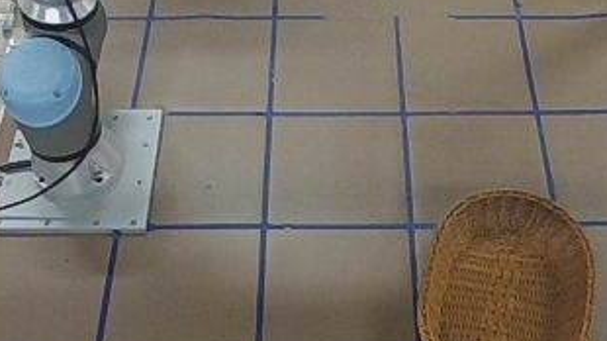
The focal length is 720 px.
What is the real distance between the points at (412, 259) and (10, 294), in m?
0.629
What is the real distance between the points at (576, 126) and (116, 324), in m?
0.850
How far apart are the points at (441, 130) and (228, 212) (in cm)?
40.4
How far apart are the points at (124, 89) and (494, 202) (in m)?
0.707
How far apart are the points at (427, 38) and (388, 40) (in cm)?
7.6
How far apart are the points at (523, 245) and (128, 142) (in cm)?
69.1
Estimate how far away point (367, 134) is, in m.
1.271
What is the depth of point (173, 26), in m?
1.404
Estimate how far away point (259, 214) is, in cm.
119.3
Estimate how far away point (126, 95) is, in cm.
132.4
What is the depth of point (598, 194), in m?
1.210
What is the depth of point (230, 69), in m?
1.355
